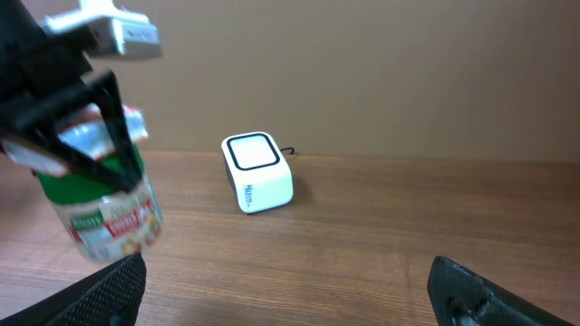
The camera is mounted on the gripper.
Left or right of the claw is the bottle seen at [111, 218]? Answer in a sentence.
To reach the bottle seen at [111, 218], the hand has to go left.

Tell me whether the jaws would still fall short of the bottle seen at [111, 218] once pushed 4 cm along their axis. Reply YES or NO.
YES

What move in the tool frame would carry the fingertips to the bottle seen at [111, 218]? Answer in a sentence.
It's 12.1 cm left, 4.8 cm down and 9.4 cm forward in the gripper's frame.

